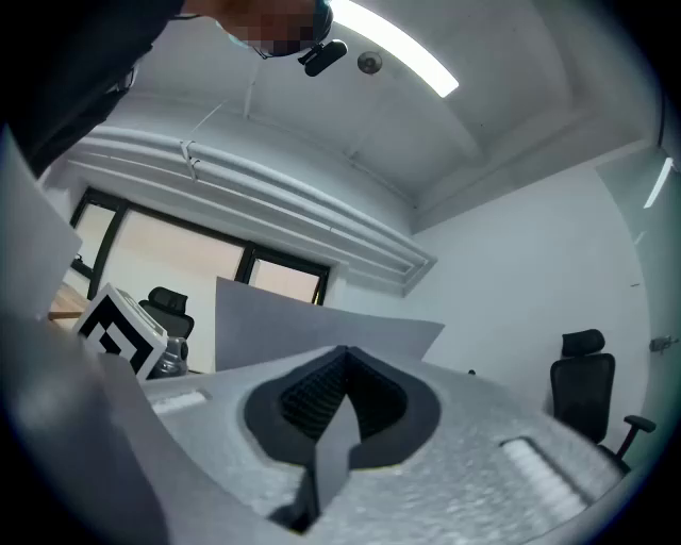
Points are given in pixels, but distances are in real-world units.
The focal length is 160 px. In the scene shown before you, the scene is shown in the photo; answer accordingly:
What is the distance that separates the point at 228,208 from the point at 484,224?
8.586 ft

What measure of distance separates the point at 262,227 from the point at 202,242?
70.5 cm

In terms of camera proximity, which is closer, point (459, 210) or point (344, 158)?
point (459, 210)

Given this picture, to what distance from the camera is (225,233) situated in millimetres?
1462

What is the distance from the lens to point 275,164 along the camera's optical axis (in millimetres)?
1530

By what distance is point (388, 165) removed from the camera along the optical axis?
6.734 ft

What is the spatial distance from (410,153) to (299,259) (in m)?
2.04

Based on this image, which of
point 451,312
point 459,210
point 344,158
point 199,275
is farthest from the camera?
point 344,158

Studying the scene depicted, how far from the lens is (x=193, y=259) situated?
1291mm

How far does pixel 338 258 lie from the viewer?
1.78 meters

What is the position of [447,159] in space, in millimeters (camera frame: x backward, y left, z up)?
(-1759, -1474, 1547)

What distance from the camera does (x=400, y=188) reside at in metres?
2.40

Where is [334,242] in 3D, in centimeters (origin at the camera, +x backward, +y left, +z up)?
(-176.0, 8.7, 29.9)

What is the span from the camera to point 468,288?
1393 mm

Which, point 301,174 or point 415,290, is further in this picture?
point 415,290

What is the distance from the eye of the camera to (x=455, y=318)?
1427 mm

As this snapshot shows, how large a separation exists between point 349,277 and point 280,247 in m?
0.82

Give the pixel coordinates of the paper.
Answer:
(277, 329)
